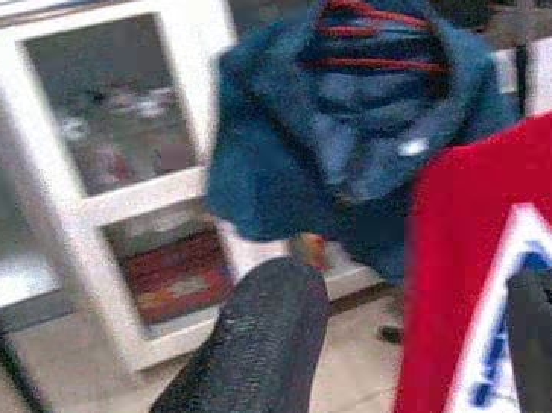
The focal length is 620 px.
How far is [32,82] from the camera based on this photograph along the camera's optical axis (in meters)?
1.082

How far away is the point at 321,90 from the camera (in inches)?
28.34

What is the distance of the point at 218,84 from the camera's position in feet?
2.491

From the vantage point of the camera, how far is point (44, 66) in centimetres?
108.8

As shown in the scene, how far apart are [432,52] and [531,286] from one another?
0.606 meters

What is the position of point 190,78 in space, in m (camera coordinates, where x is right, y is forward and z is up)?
(-0.144, 1.131, 0.224)

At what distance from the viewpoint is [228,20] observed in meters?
1.112

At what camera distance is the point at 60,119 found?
1.160 m

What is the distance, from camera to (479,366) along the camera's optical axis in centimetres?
27.1

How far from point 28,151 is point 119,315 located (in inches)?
13.99

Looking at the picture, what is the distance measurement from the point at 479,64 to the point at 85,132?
796 millimetres

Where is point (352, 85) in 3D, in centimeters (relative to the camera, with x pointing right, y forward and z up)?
(8.9, 71.2, 13.8)

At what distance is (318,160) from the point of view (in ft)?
2.337

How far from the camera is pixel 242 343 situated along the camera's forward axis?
7.1 centimetres

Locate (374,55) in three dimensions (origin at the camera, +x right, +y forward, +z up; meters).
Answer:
(0.110, 0.681, 0.166)
